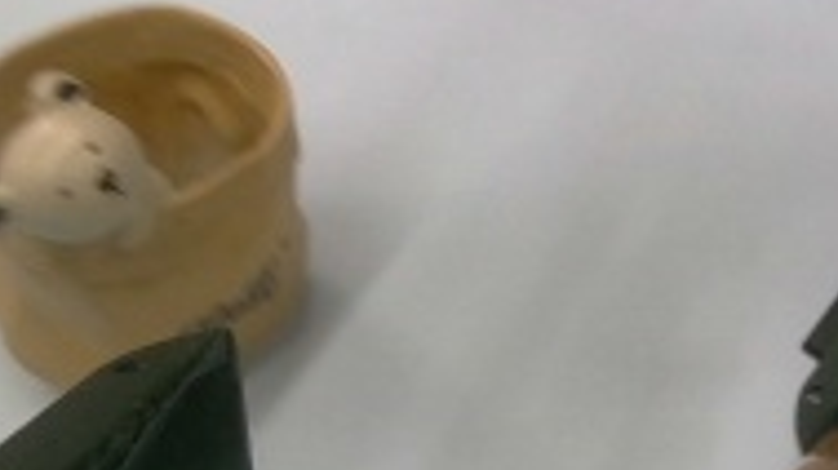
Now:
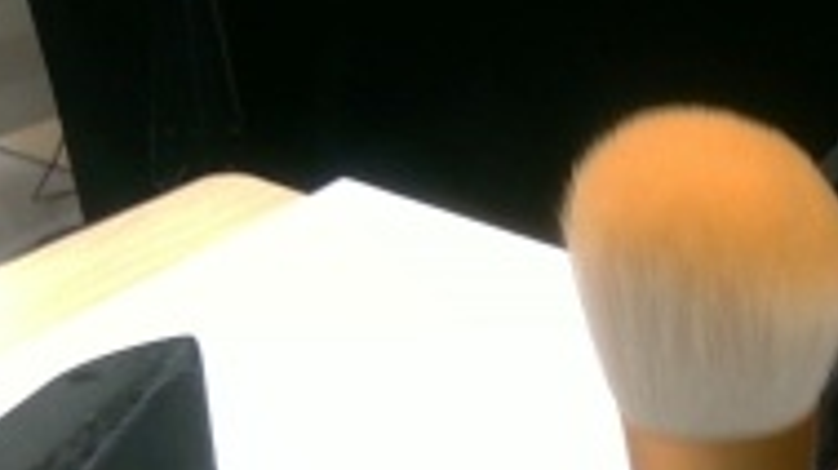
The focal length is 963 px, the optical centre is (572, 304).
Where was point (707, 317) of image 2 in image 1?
moved
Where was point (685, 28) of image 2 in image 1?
out of view
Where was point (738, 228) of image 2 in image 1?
moved
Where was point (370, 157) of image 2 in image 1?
out of view
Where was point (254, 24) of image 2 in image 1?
out of view
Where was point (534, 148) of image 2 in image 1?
out of view
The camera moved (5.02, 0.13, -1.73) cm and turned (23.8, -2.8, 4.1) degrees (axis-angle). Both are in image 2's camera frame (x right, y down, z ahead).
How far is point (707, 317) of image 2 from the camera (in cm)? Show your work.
Match in image 1: it moved, so can't triangulate
Depth ≈ 8.2 cm
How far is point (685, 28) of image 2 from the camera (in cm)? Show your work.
Match in image 1: out of view, so can't triangulate
Depth ≈ 90.5 cm
